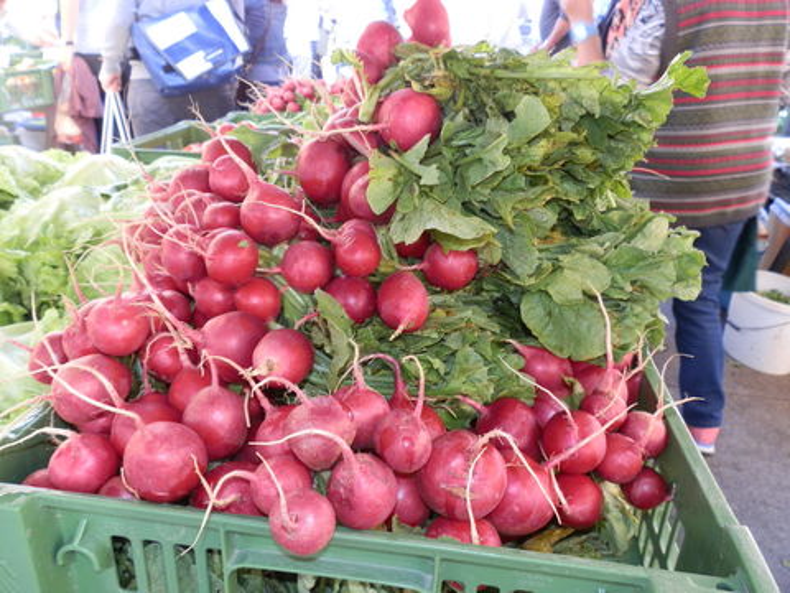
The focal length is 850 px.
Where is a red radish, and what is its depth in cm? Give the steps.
Location: (404, 435)
Edges: (397, 471), (417, 359)
Span in the image = √((417 − 397)² + (471 − 359)²) = 114 px
True span ≈ 6.0 cm
Distance from the camera = focal length × true span ÷ span in the image = 850 × 6.0 ÷ 114 = 44.7 cm
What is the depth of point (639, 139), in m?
0.556
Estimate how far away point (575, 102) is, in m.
0.534
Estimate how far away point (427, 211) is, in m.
0.497
